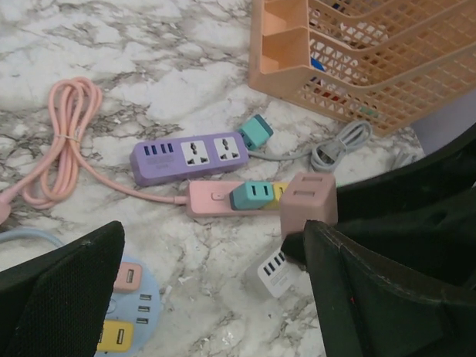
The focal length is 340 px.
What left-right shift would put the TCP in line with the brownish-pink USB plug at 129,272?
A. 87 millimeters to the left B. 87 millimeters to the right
A.
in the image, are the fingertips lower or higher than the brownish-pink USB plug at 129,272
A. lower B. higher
B.
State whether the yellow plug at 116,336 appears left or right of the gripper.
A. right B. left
B.
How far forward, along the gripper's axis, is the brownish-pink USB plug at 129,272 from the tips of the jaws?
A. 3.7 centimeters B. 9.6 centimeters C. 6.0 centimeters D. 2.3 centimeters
C.
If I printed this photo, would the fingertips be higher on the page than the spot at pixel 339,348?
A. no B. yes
B.
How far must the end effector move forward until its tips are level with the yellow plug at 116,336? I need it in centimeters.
0.6 centimeters
